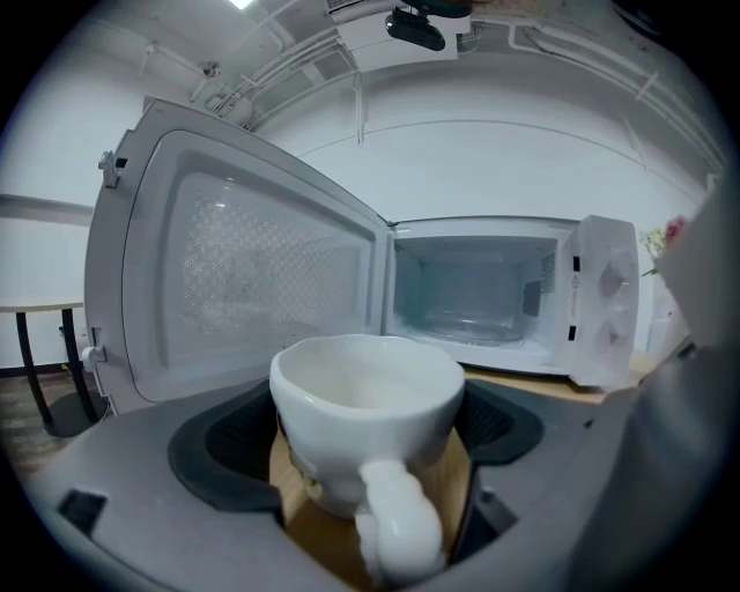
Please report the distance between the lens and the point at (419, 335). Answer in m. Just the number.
0.308
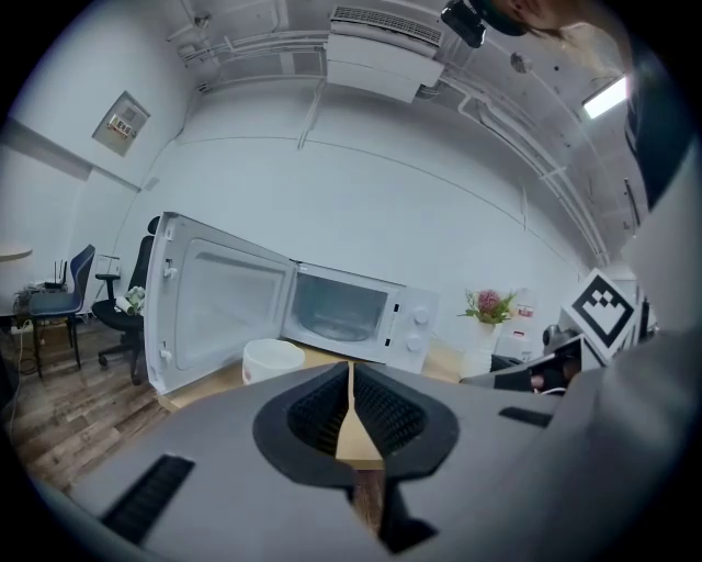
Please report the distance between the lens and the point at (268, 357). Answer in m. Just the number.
0.263
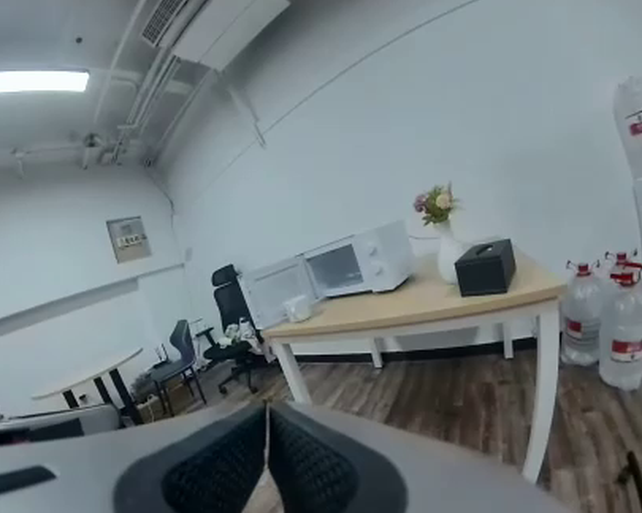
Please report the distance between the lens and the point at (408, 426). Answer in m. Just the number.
1.091
